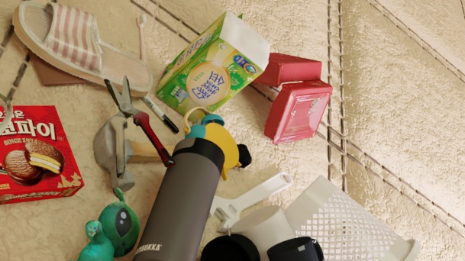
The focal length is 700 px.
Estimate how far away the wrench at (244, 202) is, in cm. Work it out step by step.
Edge pixels: (217, 229), (290, 175)
Physical size across the view ≈ 16.2 cm
Size in pixels = √((290 − 217)² + (229 − 175)²) = 91 px
Depth = focal length × physical size / size in pixels = 700 × 16.2 / 91 = 124.6 cm
